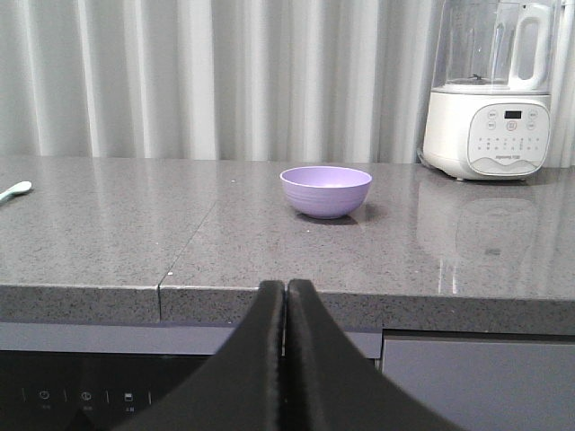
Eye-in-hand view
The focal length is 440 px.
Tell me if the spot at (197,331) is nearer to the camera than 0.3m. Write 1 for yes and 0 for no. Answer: 0
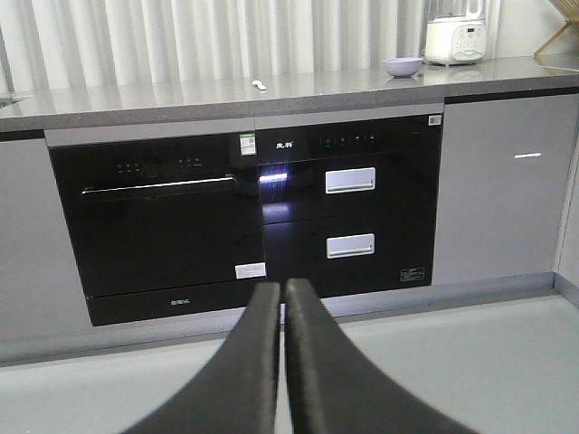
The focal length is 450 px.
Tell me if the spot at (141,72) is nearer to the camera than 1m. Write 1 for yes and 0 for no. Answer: 0
